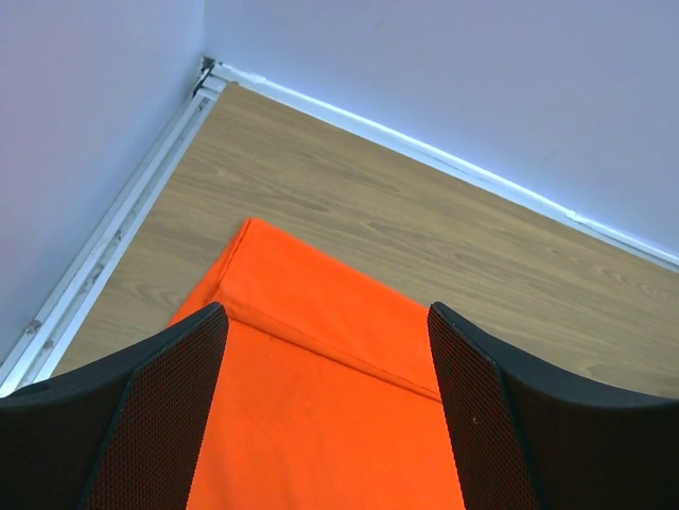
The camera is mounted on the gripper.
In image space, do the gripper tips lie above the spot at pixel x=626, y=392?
yes
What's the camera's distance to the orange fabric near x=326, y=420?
0.378 m
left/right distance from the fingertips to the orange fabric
0.009 m left
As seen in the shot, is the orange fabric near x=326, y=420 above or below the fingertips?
below
